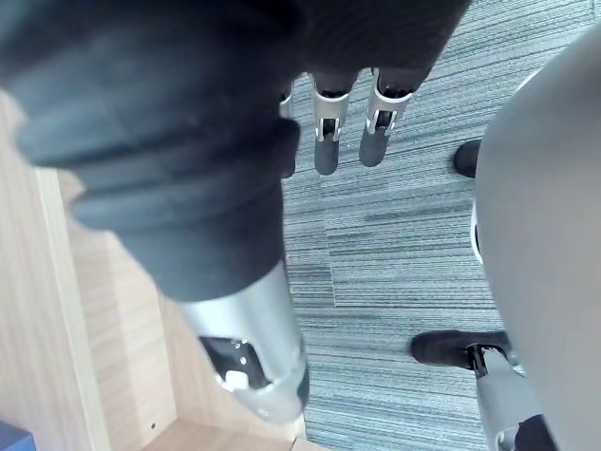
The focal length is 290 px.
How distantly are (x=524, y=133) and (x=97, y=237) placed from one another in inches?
28.26

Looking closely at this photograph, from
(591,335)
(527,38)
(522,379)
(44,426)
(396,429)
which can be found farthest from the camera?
(396,429)

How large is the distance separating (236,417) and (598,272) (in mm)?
754

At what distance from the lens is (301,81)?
1.995 feet

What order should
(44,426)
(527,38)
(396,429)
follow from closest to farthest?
(44,426), (527,38), (396,429)

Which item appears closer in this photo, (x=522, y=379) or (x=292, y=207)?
(x=522, y=379)

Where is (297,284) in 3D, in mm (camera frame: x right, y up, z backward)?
(-8, -137, -661)

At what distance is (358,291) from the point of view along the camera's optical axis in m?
0.609

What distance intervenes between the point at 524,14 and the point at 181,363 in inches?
38.21

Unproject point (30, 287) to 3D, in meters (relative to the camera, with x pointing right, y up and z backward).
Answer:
(-0.269, -0.062, -0.274)

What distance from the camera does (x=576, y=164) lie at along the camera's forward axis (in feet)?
0.323

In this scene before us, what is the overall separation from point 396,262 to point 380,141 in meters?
0.455

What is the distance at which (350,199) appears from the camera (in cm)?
59.8

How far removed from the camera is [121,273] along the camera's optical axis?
639mm

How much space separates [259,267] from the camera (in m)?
0.055

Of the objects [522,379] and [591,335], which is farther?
[522,379]

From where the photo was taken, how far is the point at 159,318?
0.714 metres

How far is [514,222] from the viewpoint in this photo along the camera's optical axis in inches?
4.88

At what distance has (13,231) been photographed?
27.6 cm

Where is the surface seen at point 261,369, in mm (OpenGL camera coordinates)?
(-8, -31, -60)

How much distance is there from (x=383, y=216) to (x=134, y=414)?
27.46 inches

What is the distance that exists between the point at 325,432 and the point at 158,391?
1.370 ft

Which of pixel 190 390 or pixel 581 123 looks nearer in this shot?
pixel 581 123
